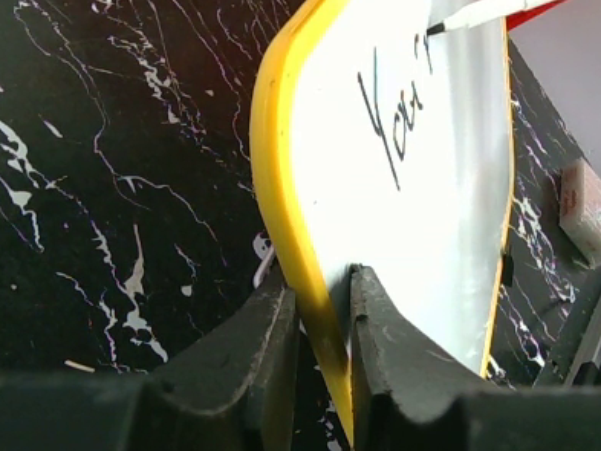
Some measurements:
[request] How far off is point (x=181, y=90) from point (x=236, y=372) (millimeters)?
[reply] ~274 millimetres
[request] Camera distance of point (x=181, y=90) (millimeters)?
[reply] I'd say 333 millimetres.
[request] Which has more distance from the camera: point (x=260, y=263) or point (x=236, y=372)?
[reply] Point (x=260, y=263), I'd say.
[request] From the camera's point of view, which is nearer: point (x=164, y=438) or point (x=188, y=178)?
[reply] That would be point (x=164, y=438).
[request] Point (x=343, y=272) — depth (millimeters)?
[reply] About 138 millimetres.
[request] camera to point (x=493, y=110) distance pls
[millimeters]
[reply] 343 millimetres or so.
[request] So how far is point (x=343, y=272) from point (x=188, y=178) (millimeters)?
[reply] It comes to 189 millimetres.
